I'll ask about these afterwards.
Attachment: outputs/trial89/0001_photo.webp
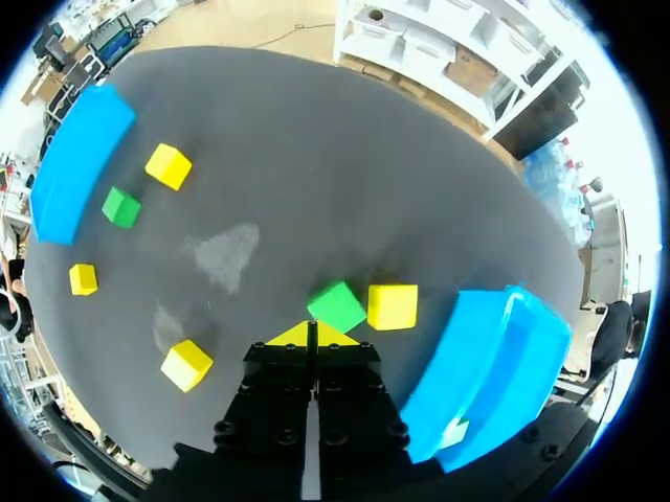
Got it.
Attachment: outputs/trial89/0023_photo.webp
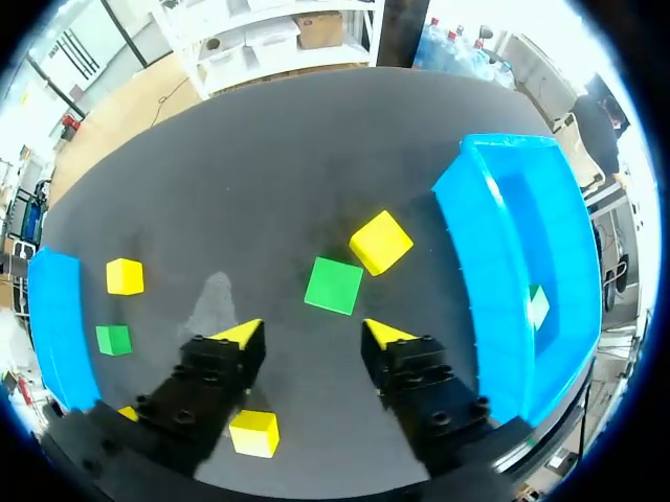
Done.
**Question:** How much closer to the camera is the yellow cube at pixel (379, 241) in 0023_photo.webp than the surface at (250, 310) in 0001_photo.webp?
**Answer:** 3.3 cm.

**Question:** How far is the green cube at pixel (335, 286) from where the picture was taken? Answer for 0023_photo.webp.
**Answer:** About 12.7 cm.

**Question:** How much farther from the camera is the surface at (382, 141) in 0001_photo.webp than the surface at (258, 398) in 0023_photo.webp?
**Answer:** 4.9 cm.

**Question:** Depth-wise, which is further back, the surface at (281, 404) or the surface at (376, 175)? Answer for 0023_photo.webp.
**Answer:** The surface at (376, 175).

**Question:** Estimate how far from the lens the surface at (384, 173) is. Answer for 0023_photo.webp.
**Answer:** About 17.5 cm.

